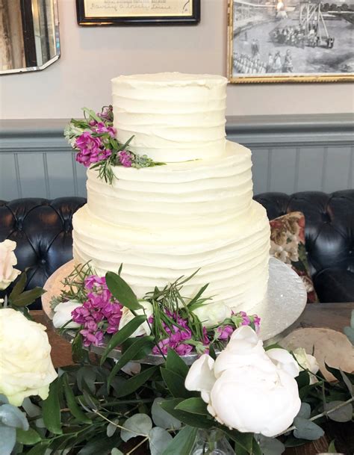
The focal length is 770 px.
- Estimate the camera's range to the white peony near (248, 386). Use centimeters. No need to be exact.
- Approximately 68 cm.
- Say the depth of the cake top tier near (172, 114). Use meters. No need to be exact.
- I'd say 1.00 m.
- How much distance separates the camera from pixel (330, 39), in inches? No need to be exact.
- 75 in from the camera.
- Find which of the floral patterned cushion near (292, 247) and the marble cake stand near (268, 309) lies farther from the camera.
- The floral patterned cushion is deeper.
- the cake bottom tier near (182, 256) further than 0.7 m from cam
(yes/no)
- Yes
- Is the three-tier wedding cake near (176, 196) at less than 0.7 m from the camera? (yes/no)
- No
